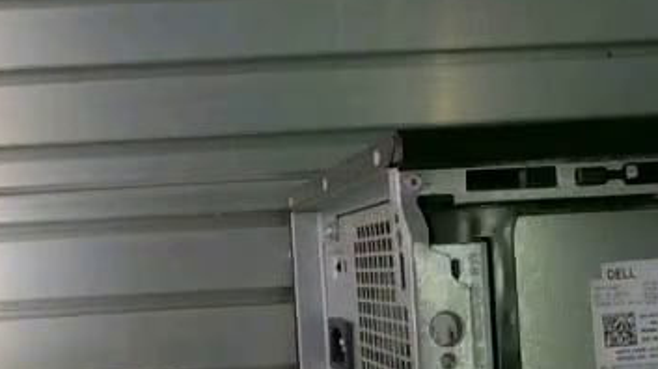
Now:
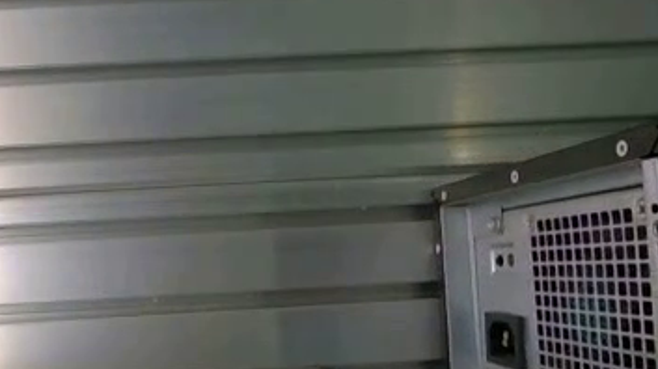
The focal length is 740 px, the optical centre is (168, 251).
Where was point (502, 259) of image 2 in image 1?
[340, 266]
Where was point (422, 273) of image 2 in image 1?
[282, 278]
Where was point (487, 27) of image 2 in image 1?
[344, 33]
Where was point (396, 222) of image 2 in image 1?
[258, 227]
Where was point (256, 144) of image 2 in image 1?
[110, 150]
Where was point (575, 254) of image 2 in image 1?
[376, 261]
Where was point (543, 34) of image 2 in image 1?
[400, 40]
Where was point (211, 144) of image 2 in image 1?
[66, 150]
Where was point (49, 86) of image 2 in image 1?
out of view
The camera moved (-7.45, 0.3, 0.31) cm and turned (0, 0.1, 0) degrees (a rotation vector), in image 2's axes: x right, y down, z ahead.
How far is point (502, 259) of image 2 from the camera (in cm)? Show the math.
In image 1: (340, 266)
Lens distortion: small
Without the rotation = (340, 266) rotated by (0, -0.1, 0) degrees = (339, 266)
Parallax in x = 339 − 502 = -163 px
Pixels from centre = 339 − 168 = 171 px
Depth = (focal length × move right − pixels from centre × move ahead) ÷ parallax = (740 × (-7.45) − 171 × 0.31) ÷ (-163) = (-5513 − 53.01) ÷ (-163) = -5566.01 ÷ (-163) = 34.1 cm
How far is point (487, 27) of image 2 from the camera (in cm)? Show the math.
In image 1: (344, 33)
Lens distortion: small
Without the rotation = (344, 33) rotated by (0, -0.1, 0) degrees = (343, 33)
Parallax in x = 343 − 487 = -144 px
Pixels from centre = 343 − 168 = 175 px
Depth = (focal length × move right − pixels from centre × move ahead) ÷ parallax = (740 × (-7.45) − 175 × 0.31) ÷ (-144) = (-5513 − 54.25) ÷ (-144) = -5567.25 ÷ (-144) = 38.7 cm
